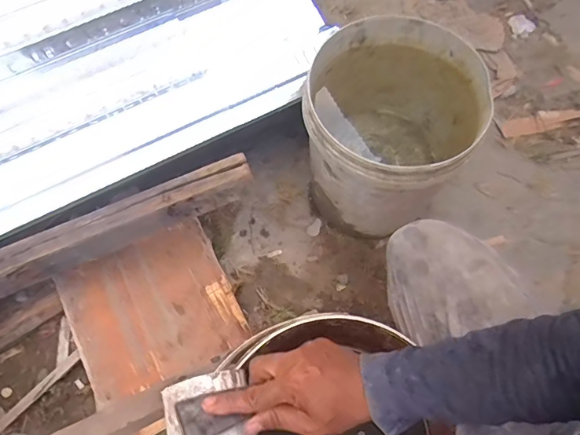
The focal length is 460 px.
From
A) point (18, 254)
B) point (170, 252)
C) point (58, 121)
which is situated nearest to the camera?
point (18, 254)

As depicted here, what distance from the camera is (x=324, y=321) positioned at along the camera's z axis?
0.588 meters

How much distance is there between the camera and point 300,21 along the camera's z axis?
0.965m

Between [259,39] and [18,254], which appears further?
[259,39]

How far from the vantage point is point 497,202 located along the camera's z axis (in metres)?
1.008

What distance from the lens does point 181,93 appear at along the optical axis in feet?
2.834

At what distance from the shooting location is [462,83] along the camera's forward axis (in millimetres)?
804

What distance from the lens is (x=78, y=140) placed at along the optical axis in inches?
32.11

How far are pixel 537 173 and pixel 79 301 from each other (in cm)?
104.4

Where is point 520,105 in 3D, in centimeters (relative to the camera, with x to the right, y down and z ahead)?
(60.9, -29.5, 116.6)

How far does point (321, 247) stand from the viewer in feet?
3.277

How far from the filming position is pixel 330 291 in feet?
3.140

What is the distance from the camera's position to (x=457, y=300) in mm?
569

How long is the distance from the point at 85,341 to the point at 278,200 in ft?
1.567

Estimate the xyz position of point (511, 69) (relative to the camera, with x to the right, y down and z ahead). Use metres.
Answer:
(0.606, -0.405, 1.210)

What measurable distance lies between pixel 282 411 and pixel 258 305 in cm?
50.7

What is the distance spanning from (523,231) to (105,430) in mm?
898

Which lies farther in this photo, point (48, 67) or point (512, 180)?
point (512, 180)

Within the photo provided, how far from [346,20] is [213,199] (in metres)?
0.769

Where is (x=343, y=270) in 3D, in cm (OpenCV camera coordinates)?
(11.5, 11.4, 97.3)

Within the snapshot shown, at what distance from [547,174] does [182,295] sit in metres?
0.876

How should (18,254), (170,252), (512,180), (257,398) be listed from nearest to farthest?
1. (257,398)
2. (18,254)
3. (170,252)
4. (512,180)
